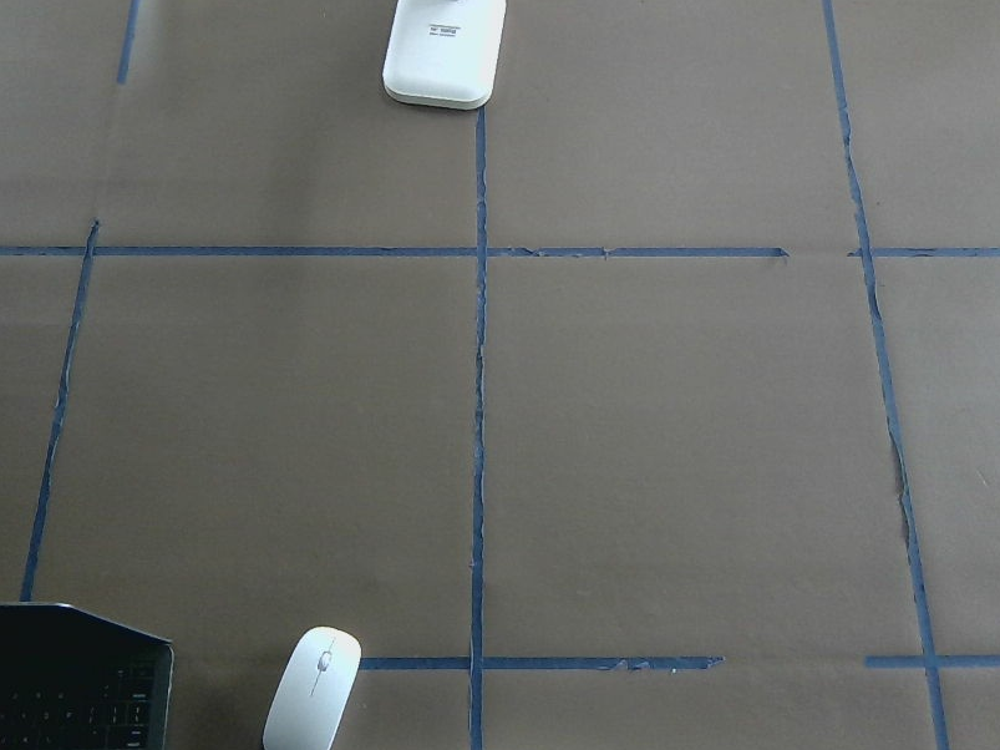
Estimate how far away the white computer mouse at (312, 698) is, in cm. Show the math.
Edge pixels: (279, 686), (344, 709)
Physical size ≈ 5.8 cm
Apparent size = √((344 − 279)² + (709 − 686)²) = 69 px
Focal length ≈ 870 px
Distance from the camera = focal length × physical size ÷ apparent size = 870 × 5.8 ÷ 69 = 73.1 cm
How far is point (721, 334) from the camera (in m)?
0.861
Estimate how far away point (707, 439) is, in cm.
82.7
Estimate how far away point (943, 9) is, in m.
1.017
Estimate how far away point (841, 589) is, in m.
0.785
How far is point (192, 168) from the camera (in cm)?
93.0
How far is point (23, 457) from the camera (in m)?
0.817
